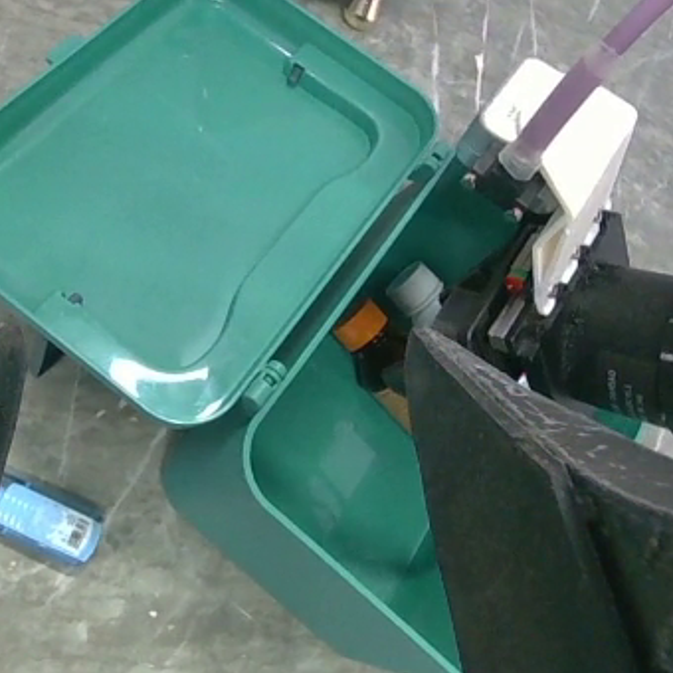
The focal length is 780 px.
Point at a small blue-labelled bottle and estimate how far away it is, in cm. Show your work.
Location: (50, 523)
Edge pixels: (34, 554), (58, 489)
Size in the image = sqrt((58 - 34)^2 + (554 - 489)^2) = 69 px
Physical size: about 3.0 cm
Depth = focal length * physical size / size in the image = 780 * 3.0 / 69 = 33.9 cm
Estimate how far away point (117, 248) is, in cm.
33.4
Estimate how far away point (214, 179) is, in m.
0.36
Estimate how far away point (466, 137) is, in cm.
26.2
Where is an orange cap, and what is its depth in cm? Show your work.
Location: (361, 325)
Edge pixels: (341, 344), (380, 310)
Size in the image = sqrt((380 - 341)^2 + (344 - 310)^2) = 52 px
Physical size: about 3.0 cm
Depth = focal length * physical size / size in the image = 780 * 3.0 / 52 = 45.0 cm
